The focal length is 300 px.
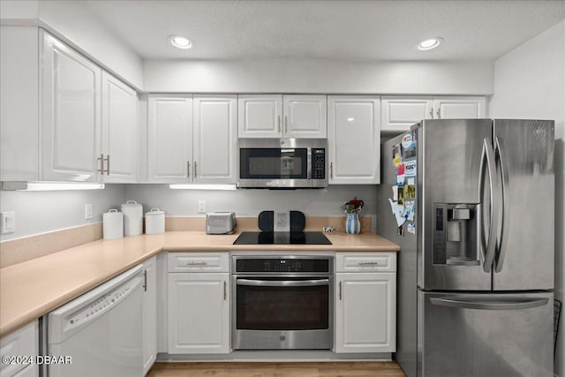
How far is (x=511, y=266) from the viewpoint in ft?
6.00

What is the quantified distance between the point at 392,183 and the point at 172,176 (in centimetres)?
182

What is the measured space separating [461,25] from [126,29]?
2252mm

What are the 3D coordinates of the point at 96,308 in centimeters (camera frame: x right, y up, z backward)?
(-86, -56, -139)

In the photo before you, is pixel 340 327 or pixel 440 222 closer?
pixel 440 222

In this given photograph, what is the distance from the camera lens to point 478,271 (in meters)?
1.83

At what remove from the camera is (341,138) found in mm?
2572

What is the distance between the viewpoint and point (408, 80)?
8.35 ft

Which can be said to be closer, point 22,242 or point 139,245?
point 22,242

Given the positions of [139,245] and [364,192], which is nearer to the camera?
[139,245]

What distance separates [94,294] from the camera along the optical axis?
136 centimetres

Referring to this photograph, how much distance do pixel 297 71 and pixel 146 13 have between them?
3.90 ft

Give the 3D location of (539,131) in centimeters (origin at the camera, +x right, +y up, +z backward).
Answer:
(157, 35, -182)

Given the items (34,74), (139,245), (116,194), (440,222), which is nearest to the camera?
(34,74)

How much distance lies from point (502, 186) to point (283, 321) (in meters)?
1.70

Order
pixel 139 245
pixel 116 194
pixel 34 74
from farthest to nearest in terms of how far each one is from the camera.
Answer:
pixel 116 194, pixel 139 245, pixel 34 74

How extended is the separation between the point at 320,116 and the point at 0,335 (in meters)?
2.29

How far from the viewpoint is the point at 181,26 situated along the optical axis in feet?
6.58

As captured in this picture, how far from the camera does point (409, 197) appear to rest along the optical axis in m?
2.00

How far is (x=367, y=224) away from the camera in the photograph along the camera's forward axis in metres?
2.87

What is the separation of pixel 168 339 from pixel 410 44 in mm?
2848

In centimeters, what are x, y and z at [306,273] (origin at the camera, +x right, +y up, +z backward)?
(18, -62, -220)

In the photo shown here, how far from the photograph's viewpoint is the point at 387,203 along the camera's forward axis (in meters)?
2.48
